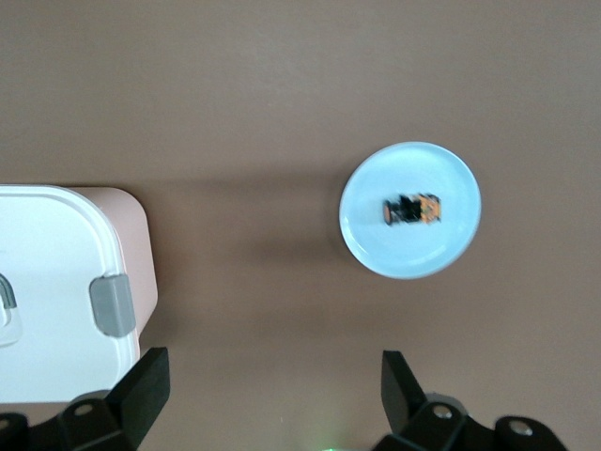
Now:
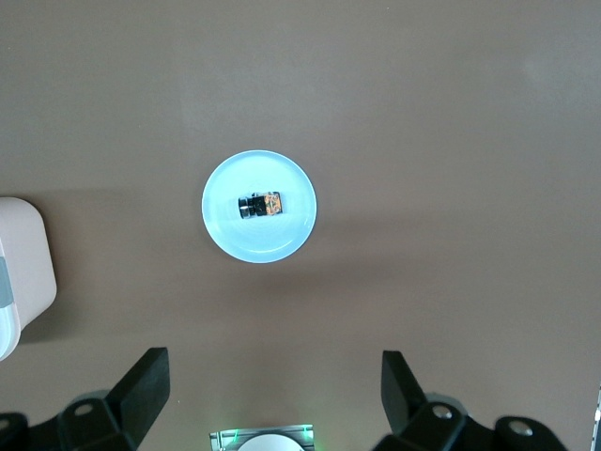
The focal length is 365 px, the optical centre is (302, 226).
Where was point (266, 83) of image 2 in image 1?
[436, 55]
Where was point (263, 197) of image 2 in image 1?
[419, 202]
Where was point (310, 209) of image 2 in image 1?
[468, 219]
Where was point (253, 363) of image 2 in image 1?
[369, 384]
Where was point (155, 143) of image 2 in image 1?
[287, 126]
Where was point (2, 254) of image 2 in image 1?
[124, 269]
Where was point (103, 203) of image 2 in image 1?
[217, 197]
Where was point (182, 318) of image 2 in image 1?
[296, 332]
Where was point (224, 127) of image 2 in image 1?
[376, 110]
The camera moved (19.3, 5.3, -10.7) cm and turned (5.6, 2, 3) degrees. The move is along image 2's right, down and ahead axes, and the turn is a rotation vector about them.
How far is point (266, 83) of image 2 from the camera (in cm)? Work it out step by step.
Match in image 1: (436, 55)
Lens distortion: small
Corrected for the turn = (436, 55) rotated by (-5.6, -2, -3) degrees = (409, 92)
Disparity in x = 409 - 266 = 143 px
Pixels from centre = 409 - 302 = 107 px
Depth = (focal length × move right - pixels from centre × move ahead) / disparity = (365 × 19.3 - 107 × (-10.7)) / 143 = (7044.5 - (-1144.9)) / 143 = 8189.4 / 143 = 57.3 cm
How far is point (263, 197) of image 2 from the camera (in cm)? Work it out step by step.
Match in image 1: (419, 202)
Lens distortion: small
Corrected for the turn = (419, 202) rotated by (-5.6, -2, -3) degrees = (404, 232)
Disparity in x = 404 - 263 = 141 px
Pixels from centre = 404 - 302 = 102 px
Depth = (focal length × move right - pixels from centre × move ahead) / disparity = (365 × 19.3 - 102 × (-10.7)) / 141 = (7044.5 - (-1091.4)) / 141 = 8135.9 / 141 = 57.7 cm
